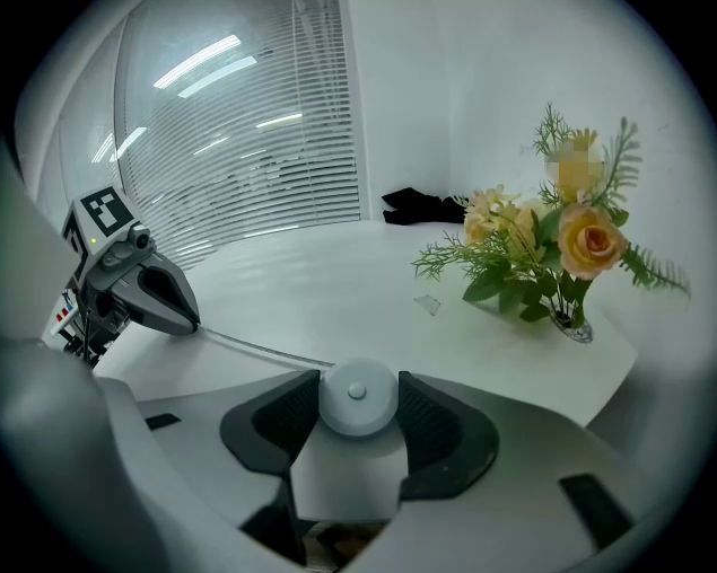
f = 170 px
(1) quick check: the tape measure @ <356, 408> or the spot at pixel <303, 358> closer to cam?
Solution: the tape measure @ <356, 408>
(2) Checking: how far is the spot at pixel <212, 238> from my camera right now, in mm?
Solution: 554 mm
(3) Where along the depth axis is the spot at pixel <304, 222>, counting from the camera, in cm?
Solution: 56.3 cm
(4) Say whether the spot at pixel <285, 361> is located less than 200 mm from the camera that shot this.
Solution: yes
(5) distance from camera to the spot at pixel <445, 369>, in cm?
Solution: 10.8 cm
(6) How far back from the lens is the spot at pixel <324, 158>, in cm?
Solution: 45.5 cm
